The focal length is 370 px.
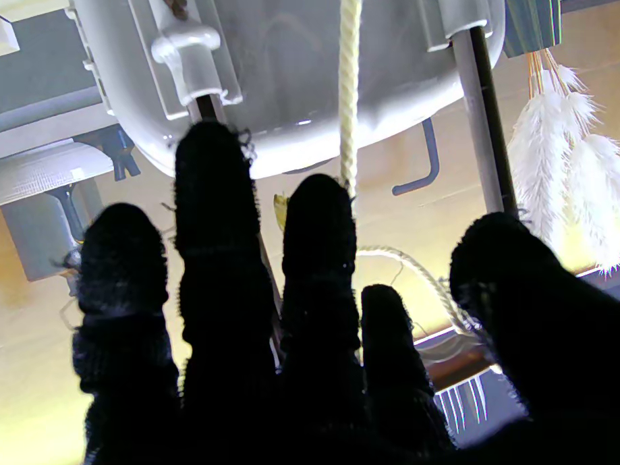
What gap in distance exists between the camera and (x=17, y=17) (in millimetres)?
376

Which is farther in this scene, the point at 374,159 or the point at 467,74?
the point at 374,159

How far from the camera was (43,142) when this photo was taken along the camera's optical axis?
390 mm

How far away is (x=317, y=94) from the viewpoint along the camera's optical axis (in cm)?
17.5

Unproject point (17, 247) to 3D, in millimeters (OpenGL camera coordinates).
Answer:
(-332, -17, -389)

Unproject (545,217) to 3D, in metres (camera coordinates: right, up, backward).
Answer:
(0.292, 0.018, -0.484)

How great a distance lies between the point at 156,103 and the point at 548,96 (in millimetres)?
487

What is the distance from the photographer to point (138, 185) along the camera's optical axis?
1.348ft

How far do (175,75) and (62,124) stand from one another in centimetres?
35.5

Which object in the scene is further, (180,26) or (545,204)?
(545,204)

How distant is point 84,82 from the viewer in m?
0.395

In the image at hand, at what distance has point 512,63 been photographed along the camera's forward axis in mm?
446

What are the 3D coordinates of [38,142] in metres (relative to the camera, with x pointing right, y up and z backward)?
(-0.305, 0.101, -0.389)

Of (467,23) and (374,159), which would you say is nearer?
(467,23)

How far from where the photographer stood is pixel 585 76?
472mm

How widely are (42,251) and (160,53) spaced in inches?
14.85

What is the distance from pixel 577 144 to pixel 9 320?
0.713 m

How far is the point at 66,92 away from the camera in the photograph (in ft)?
1.284

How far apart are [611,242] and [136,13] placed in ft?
1.965

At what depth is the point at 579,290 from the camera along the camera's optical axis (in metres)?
0.067

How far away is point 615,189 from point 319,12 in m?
0.515
